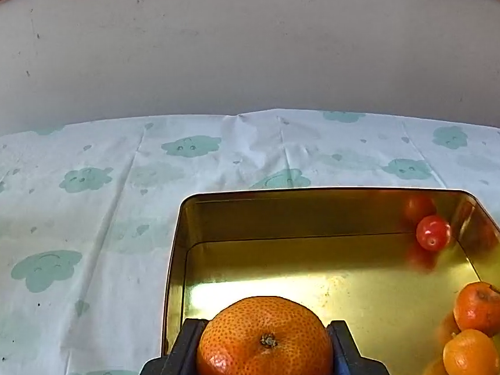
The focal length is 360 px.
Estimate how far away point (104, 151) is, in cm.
38.9
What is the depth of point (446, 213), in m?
0.278
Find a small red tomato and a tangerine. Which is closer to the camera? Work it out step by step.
Small red tomato: at (434, 232), depth: about 26.9 cm
Tangerine: at (266, 350), depth: about 9.4 cm
Comparison: 9.4 < 26.9
Answer: tangerine
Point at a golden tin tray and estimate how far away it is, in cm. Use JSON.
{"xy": [340, 253], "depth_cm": 27.9}
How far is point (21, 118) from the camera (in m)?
0.547
